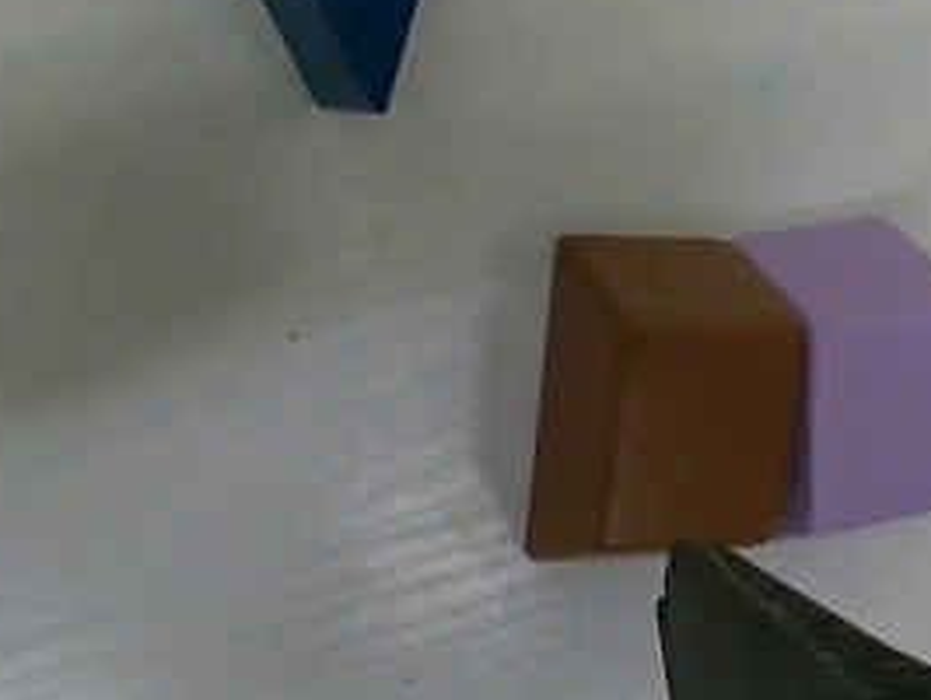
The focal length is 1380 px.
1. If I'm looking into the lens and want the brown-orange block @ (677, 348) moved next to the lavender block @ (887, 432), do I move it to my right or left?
left
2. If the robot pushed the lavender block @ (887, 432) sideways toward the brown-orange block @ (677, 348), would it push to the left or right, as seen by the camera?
left
